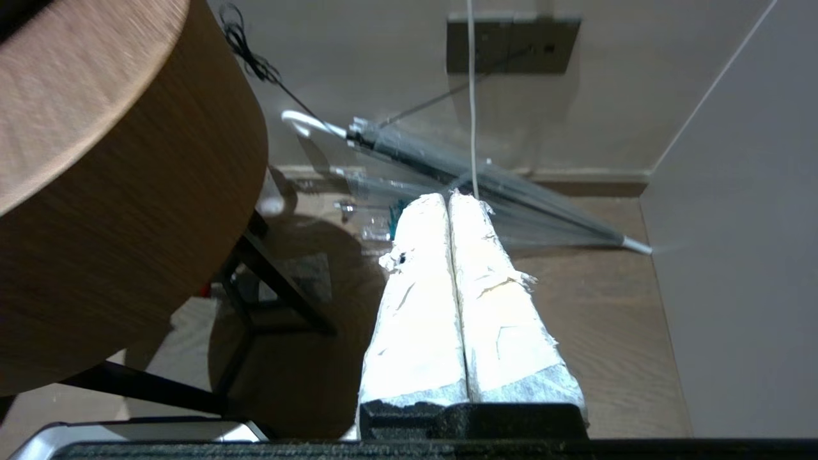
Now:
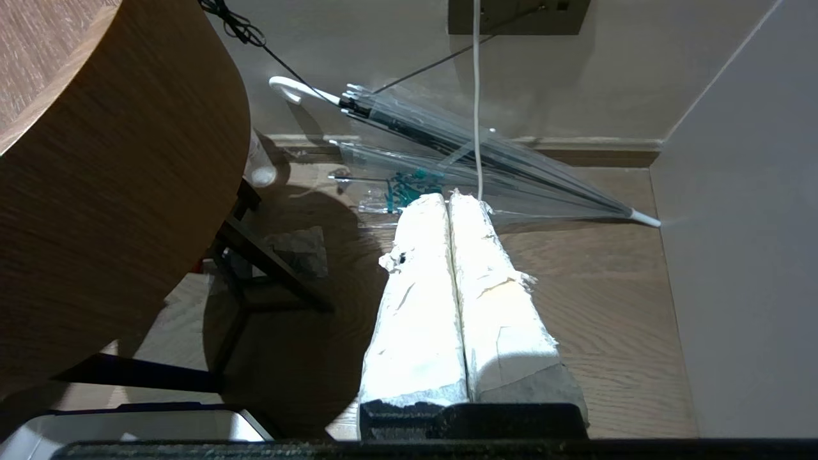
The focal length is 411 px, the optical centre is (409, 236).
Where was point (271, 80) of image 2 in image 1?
[283, 115]
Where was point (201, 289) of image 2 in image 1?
[208, 313]
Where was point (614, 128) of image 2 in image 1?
[604, 160]
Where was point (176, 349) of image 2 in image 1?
[181, 372]
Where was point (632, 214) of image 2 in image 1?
[624, 242]
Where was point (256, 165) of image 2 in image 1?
[266, 195]
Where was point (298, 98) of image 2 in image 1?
[307, 132]
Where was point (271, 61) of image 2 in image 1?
[285, 97]
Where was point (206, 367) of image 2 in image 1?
[210, 388]
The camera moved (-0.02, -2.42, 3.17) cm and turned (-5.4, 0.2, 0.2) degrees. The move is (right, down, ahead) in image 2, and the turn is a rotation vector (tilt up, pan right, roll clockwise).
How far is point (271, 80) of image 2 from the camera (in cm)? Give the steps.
In image 1: (283, 115)
Lens distortion: small
With the camera's turn undone = (283, 115) rotated by (5.4, -0.2, -0.2) degrees = (277, 72)
Disparity in y = 72 - 80 = -8 px, too small to triangulate
Depth ≈ 64.6 cm
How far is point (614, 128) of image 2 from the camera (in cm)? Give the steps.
In image 1: (604, 160)
Lens distortion: small
With the camera's turn undone = (604, 160) rotated by (5.4, -0.2, -0.2) degrees = (606, 119)
Disparity in y = 119 - 128 = -9 px, too small to triangulate
Depth ≈ 72.8 cm
